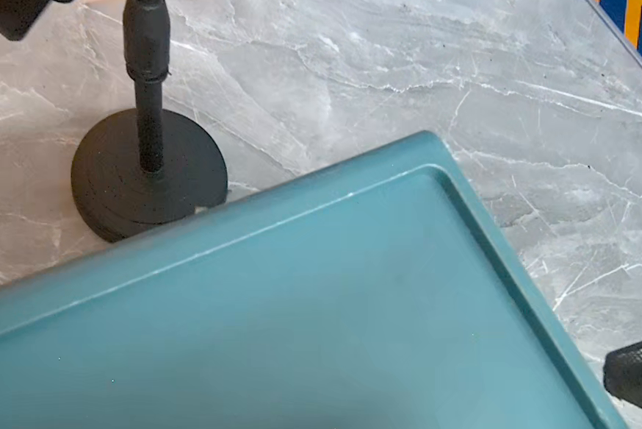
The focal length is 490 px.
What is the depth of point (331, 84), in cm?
47.0
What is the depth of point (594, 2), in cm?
64.5
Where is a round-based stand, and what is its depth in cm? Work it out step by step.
Location: (128, 201)
Endpoints: (72, 192), (215, 142)
Span in pixels = sqrt((215 - 72)^2 + (192 - 142)^2) = 151 px
Physical span ≈ 11.0 cm
Distance = focal length * physical span / span in pixels = 490 * 11.0 / 151 = 35.7 cm
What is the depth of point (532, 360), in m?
0.14
